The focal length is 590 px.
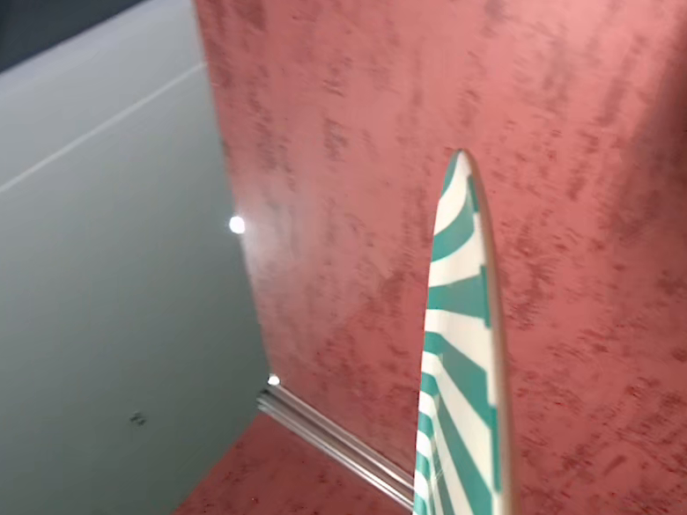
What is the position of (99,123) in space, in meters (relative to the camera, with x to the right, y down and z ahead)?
(-0.677, -0.363, 2.033)

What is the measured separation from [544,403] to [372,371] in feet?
0.817

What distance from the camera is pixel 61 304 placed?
2.216 meters

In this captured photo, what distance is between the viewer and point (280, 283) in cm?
73.6

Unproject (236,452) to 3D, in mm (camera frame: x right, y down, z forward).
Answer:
(-150, 279, 970)

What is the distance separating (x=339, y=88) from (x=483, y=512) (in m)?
0.397

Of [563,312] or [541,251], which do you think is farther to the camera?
[563,312]

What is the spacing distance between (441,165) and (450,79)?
2.66 inches

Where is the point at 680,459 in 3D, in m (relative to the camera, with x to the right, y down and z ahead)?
(0.295, 0.168, 0.462)

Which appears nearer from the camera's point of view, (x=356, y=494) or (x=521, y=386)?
(x=521, y=386)

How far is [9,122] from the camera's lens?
1.820 metres

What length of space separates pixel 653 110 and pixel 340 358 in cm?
53.8

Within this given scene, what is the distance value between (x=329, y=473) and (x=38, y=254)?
1440 mm

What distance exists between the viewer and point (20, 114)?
6.015 feet

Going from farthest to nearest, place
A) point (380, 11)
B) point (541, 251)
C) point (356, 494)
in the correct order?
1. point (356, 494)
2. point (541, 251)
3. point (380, 11)

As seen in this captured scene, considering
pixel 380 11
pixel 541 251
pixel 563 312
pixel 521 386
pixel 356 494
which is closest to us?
pixel 380 11

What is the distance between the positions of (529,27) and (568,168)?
8.6 centimetres

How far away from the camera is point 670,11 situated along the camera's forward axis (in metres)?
0.264

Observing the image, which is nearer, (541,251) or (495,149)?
(495,149)

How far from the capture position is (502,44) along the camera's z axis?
0.341m

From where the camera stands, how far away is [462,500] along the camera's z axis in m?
0.113

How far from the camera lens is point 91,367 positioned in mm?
2452

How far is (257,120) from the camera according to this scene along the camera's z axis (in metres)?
0.554
